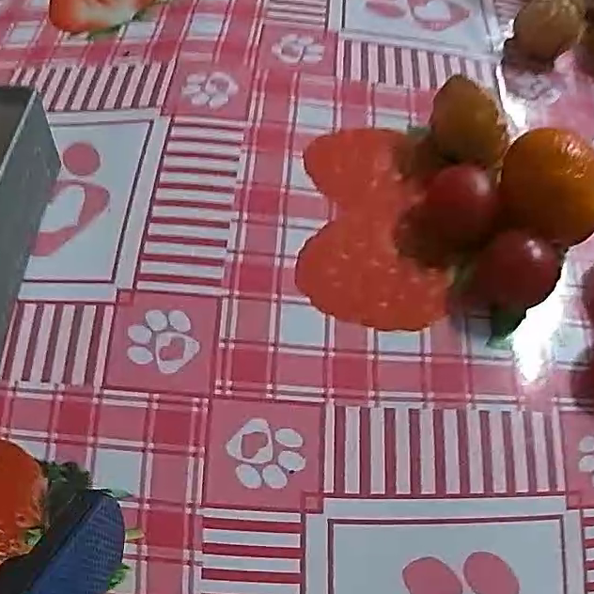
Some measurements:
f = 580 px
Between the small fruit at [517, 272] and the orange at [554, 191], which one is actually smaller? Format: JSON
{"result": "small fruit"}
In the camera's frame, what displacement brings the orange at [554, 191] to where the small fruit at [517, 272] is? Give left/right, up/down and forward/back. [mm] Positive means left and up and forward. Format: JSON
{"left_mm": 13, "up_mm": -24, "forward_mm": -2}
